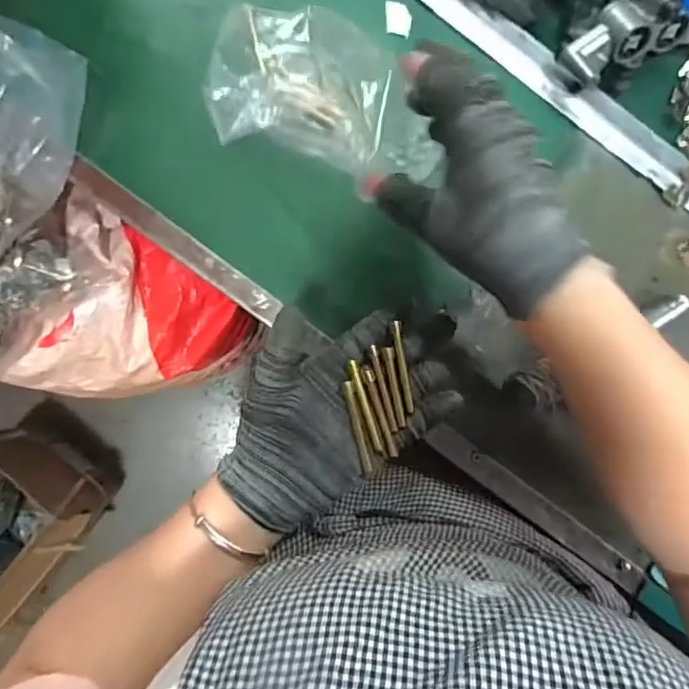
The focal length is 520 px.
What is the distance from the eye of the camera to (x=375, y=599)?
24.0cm

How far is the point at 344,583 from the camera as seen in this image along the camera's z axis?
248mm

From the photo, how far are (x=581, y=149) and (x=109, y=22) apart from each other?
0.392 m

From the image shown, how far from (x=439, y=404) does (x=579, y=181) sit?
24.6 centimetres

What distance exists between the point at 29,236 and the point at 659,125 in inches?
21.47

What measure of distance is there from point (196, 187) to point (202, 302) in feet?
0.358

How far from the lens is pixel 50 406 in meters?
1.128

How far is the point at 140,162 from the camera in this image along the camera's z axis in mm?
435

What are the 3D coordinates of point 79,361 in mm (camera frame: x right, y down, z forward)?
(-253, 16, 503)

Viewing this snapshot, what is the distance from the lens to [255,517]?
0.326m

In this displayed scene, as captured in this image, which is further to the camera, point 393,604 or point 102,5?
point 102,5

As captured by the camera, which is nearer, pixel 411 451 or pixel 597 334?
pixel 597 334

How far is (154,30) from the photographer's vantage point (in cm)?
40.9

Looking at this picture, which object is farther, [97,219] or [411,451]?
[97,219]

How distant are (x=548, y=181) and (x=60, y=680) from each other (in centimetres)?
36.9

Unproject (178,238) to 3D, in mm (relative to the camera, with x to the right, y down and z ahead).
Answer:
(-126, -81, 395)

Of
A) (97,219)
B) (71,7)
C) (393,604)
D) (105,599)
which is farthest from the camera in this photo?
(97,219)

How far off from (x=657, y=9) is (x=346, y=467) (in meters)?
0.390

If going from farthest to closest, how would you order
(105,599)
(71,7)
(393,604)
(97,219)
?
(97,219)
(71,7)
(105,599)
(393,604)

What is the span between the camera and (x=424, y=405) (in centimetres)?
33.9

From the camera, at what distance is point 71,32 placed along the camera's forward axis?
1.296 ft

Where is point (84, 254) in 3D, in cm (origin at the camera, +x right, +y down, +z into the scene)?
(-23.8, -8.3, 48.1)

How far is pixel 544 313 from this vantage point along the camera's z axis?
26.5cm
